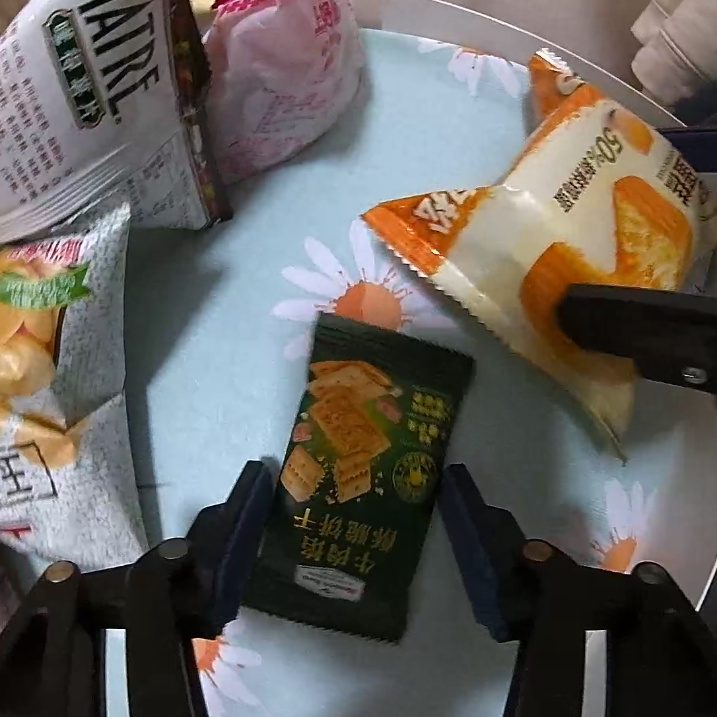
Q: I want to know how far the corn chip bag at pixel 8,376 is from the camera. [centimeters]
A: 7.7 centimeters
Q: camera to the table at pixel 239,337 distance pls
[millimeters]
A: 132 millimeters
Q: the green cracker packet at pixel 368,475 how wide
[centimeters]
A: 4.6 centimeters
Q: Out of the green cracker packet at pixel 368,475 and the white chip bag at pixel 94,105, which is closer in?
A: the white chip bag
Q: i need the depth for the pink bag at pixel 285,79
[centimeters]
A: 9.1 centimeters
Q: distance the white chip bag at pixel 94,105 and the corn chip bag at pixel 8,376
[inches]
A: 2.8 inches
